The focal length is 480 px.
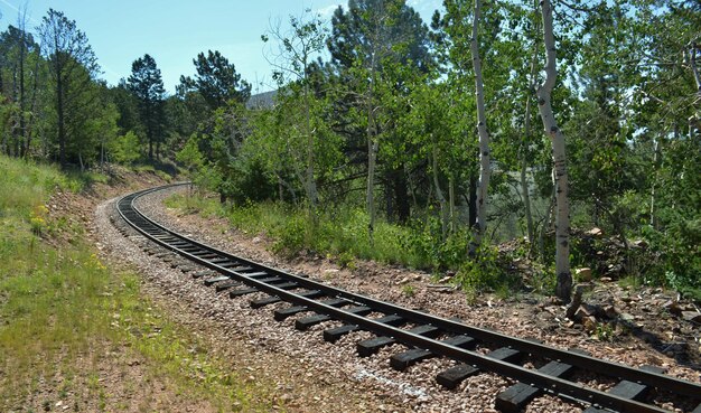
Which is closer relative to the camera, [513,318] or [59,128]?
[513,318]

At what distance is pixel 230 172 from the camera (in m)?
24.1

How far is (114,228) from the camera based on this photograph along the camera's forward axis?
1848 cm

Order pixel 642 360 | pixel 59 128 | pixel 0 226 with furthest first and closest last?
1. pixel 59 128
2. pixel 0 226
3. pixel 642 360

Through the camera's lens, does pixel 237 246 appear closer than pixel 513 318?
No

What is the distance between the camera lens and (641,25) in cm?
1228

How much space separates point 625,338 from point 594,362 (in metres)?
1.43

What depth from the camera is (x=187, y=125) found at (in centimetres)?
5541

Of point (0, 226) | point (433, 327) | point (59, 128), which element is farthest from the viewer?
point (59, 128)

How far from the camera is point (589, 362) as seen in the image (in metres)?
5.21

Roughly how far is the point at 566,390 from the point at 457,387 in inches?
41.7

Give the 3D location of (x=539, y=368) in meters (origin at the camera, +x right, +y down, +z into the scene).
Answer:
(2.13, 1.83, 5.44)

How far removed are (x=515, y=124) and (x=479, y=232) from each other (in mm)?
4283

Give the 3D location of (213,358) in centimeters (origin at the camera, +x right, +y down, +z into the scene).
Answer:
(-172, 191, 604)

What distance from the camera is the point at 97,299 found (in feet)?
26.2

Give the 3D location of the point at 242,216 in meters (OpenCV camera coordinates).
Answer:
(-4.17, 0.39, 18.62)

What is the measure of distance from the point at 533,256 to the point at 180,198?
2681 centimetres

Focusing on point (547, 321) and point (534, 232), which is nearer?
point (547, 321)

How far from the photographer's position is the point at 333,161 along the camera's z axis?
16672 mm

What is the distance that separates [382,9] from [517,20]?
3.97 meters

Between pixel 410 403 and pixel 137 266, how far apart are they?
28.8ft

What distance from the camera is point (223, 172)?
1014 inches

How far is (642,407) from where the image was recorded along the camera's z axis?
164 inches
